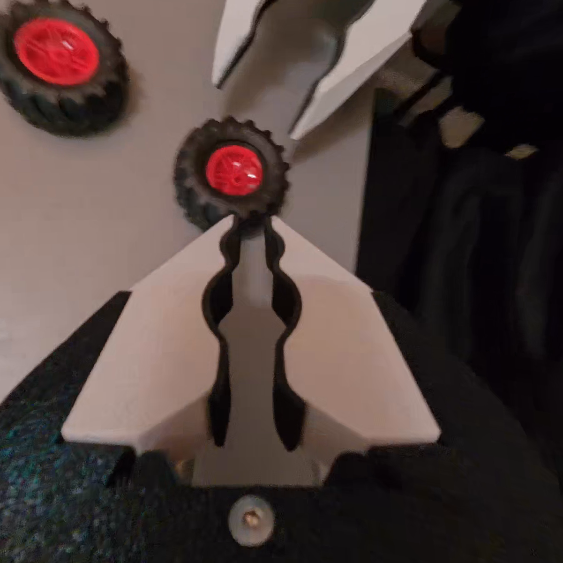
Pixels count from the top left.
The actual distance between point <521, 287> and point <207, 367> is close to 0.233 m.
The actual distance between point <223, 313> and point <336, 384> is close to 0.046 m.
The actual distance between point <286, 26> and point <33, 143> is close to 0.165 m.
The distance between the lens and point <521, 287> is 0.244 m.
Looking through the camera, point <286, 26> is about 0.228 m away.
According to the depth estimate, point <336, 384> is 0.076 m from the camera.
